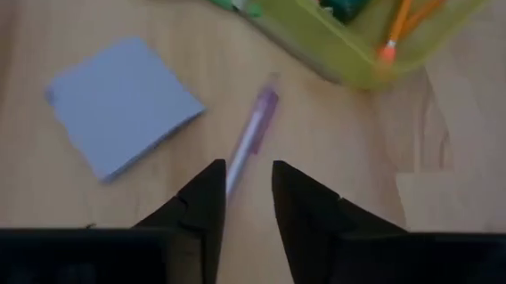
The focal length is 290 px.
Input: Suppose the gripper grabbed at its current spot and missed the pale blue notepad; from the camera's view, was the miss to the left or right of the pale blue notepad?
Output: right
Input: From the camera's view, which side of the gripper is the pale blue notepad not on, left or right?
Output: right
